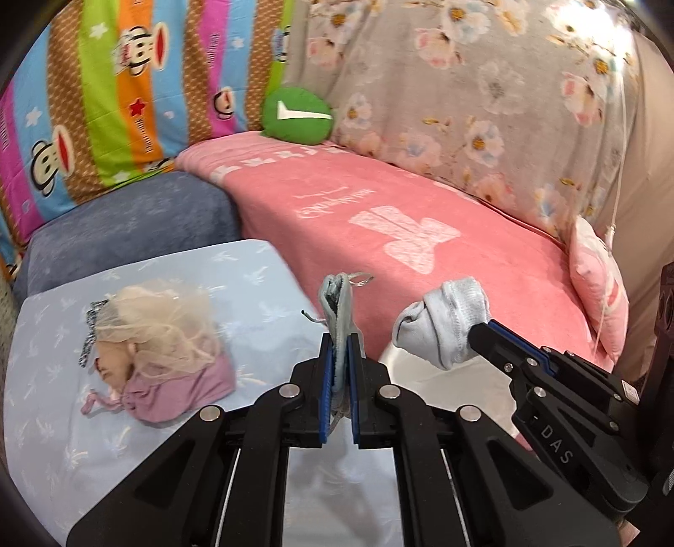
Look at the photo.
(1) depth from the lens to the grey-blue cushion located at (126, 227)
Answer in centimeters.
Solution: 49.6 cm
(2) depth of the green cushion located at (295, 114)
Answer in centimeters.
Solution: 102.0 cm
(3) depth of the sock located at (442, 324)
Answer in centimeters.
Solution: 14.4 cm
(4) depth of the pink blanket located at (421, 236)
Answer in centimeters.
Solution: 58.0 cm
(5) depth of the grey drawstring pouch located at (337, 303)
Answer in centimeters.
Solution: 13.0 cm
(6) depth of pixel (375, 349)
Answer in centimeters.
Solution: 53.5 cm
